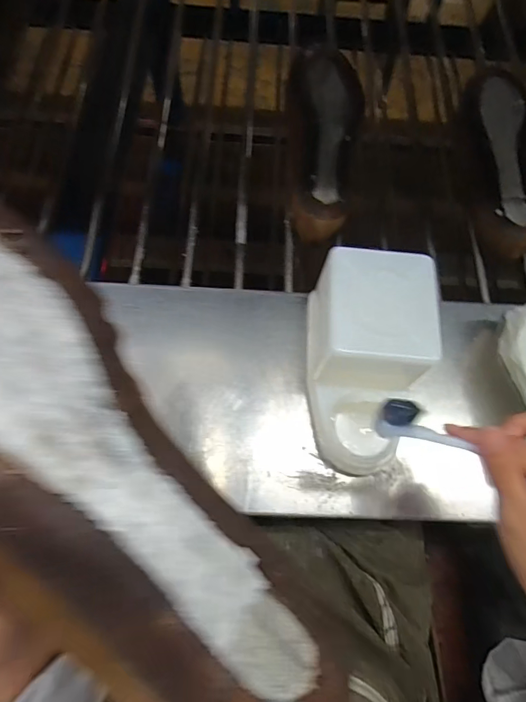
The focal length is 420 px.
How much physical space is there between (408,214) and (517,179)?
0.137 meters

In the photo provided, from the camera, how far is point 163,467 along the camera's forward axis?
0.523 ft

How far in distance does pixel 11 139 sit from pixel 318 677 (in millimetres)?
1042

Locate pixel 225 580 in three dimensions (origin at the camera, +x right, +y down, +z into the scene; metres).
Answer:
(-0.014, 0.083, 0.150)

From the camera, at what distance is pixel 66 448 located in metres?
0.141

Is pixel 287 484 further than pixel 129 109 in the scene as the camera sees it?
No

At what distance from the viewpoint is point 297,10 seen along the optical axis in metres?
0.718

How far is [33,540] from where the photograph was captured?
4.94 inches

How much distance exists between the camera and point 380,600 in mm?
433

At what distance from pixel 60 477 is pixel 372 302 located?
28.8 cm

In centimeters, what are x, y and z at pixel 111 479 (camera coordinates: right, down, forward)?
(-5.3, 4.5, 14.5)

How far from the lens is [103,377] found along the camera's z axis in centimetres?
16.2

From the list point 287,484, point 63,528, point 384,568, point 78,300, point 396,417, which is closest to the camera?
point 63,528

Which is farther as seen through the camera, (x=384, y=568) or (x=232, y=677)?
(x=384, y=568)

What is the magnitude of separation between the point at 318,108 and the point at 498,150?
0.242m

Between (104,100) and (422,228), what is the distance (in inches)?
26.23

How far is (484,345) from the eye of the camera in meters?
0.483

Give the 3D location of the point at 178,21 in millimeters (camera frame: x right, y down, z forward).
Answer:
(-150, -586, 744)

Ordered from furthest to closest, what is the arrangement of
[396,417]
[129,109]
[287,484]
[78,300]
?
[129,109]
[287,484]
[396,417]
[78,300]

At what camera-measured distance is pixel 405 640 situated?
42.4 cm

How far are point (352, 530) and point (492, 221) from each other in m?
0.424

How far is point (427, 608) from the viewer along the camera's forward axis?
1.597ft

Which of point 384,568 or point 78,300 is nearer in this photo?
point 78,300
